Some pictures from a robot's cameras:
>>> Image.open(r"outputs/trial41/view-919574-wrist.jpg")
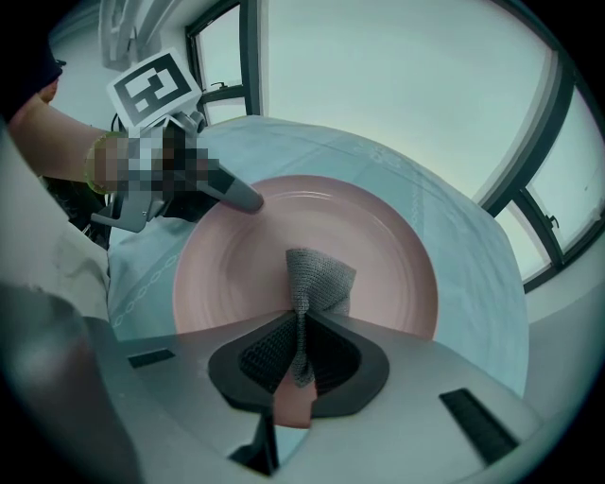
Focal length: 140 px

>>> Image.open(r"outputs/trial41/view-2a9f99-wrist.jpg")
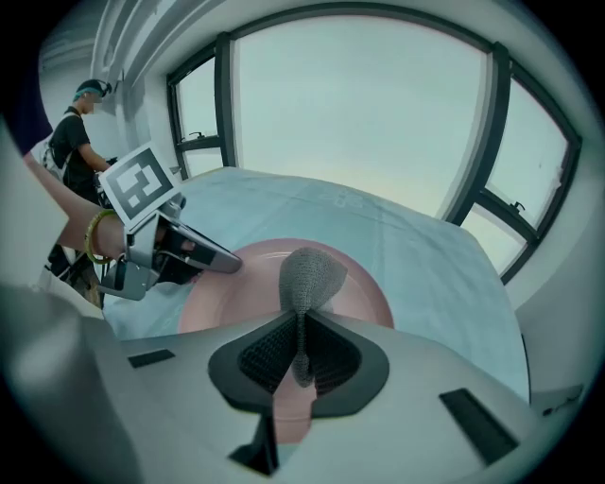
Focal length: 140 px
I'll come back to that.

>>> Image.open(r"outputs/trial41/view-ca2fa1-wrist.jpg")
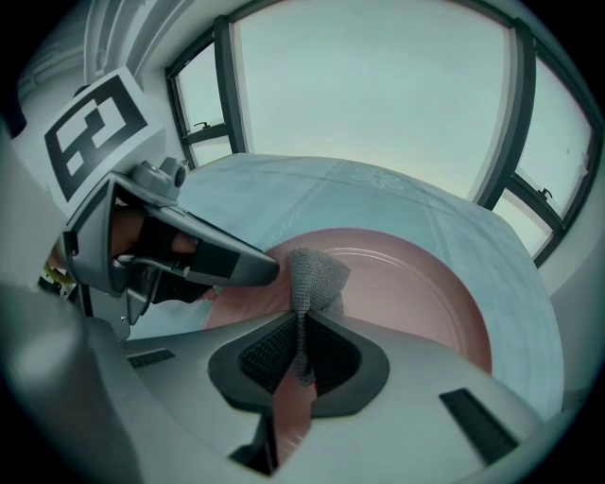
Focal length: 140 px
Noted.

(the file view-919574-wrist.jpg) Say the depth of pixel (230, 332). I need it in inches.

Approximately 2.6 inches

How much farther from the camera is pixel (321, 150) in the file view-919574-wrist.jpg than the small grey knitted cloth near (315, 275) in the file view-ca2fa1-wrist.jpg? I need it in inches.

8.3 inches

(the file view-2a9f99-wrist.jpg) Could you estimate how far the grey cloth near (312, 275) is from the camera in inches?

Approximately 4.6 inches

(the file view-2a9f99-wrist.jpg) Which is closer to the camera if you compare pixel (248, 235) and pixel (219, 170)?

Pixel (248, 235)

